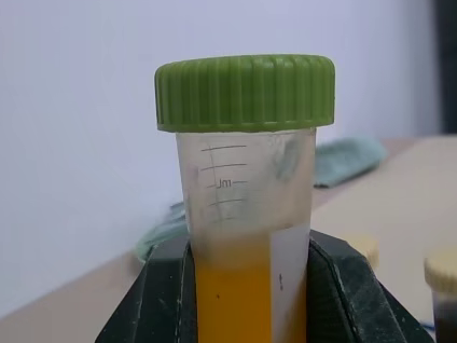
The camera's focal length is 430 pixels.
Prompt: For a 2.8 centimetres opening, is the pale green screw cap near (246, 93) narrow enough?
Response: Yes.

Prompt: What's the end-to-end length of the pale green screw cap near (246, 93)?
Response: 3.1 centimetres.

